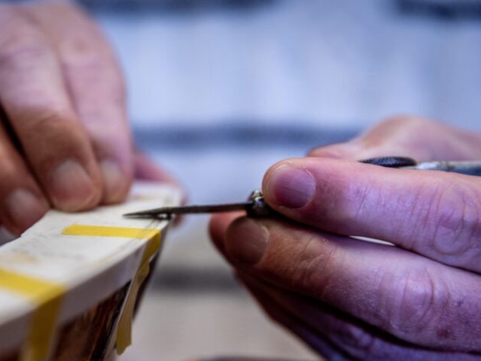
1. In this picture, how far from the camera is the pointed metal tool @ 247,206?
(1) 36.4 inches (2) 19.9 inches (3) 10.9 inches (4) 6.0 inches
3
